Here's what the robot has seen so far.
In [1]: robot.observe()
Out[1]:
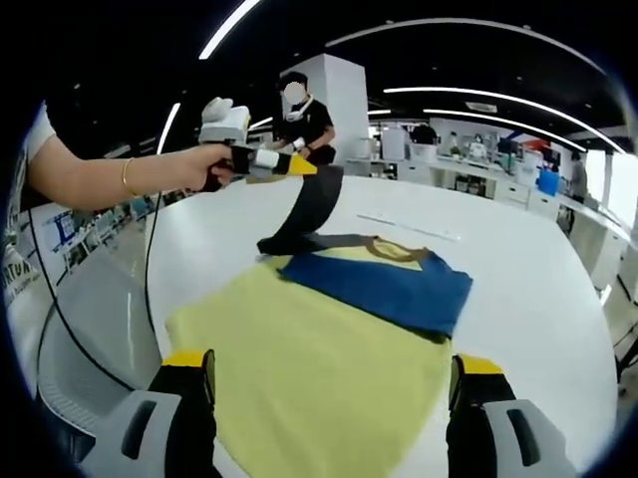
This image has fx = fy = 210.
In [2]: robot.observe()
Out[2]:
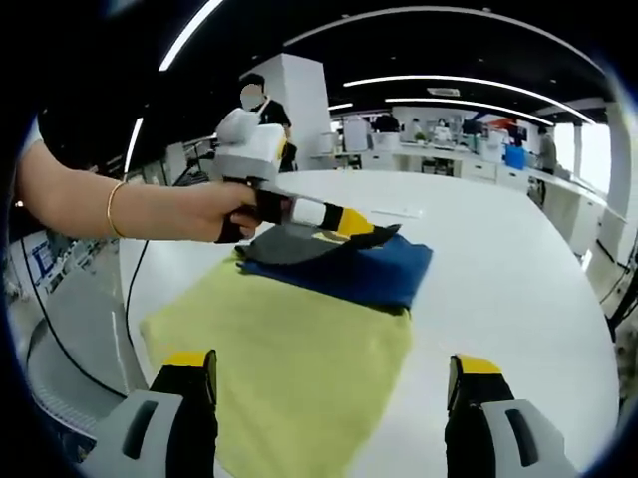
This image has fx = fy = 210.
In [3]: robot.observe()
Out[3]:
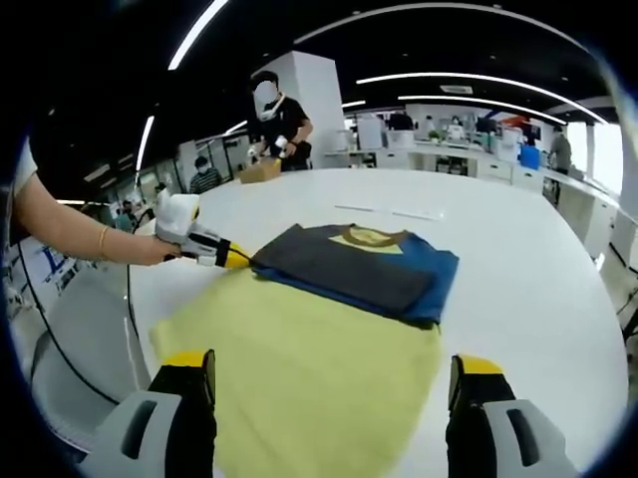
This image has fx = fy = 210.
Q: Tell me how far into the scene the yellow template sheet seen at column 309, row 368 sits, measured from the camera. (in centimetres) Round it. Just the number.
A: 19
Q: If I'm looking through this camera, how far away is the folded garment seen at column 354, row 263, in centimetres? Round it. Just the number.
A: 32
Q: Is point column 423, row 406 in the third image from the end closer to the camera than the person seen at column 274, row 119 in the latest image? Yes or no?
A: yes
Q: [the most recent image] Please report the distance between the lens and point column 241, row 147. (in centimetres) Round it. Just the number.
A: 463
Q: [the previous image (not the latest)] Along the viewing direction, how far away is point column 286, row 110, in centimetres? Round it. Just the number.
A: 232
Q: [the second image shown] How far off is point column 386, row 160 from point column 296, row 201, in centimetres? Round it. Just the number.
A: 233
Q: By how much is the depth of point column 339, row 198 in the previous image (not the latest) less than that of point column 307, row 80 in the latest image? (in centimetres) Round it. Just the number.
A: 155
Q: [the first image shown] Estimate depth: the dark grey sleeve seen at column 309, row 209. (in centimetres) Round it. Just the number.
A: 32
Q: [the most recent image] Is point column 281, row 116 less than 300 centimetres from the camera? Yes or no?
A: yes
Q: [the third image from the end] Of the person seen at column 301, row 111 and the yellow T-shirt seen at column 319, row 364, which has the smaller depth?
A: yellow T-shirt
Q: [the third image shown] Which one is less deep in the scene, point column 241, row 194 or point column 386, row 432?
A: point column 386, row 432
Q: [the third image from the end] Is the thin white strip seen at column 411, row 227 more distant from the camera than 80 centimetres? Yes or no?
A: no
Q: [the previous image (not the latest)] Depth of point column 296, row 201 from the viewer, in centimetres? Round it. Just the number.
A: 18
